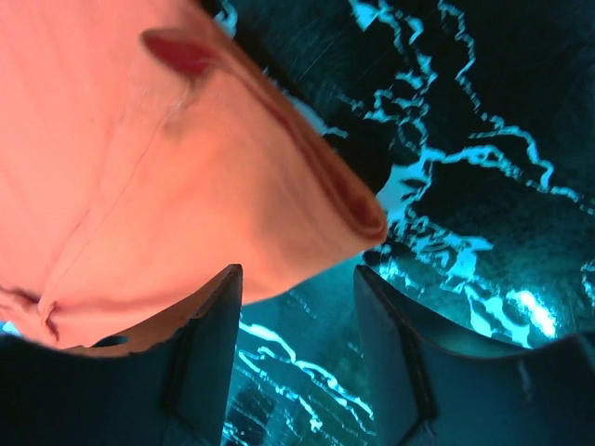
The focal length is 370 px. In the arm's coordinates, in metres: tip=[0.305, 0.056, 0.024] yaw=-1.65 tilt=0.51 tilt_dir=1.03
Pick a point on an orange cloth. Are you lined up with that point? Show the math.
Orange cloth: at (160, 166)
Where the gripper would land: (303, 265)
Offset right in the picture ≈ -0.067 m
Offset up in the picture ≈ 0.032 m
Picture right, in the arm's axes = (cos(yaw), sin(yaw)) = (cos(-1.65), sin(-1.65)) = (-0.079, -0.997)
Picture up, in the arm's axes = (-sin(yaw), cos(yaw)) = (0.997, -0.079)
Move = offset right × picture right + offset up × picture up = -0.067 × (-0.079, -0.997) + 0.032 × (0.997, -0.079) = (0.037, 0.064) m
New position = tip + move = (0.305, 0.056) + (0.037, 0.064) = (0.342, 0.120) m
Length of the move = √(0.037² + 0.064²) = 0.074 m
Lined up (within 0.02 m)? 0.074 ≥ 0.02, so no
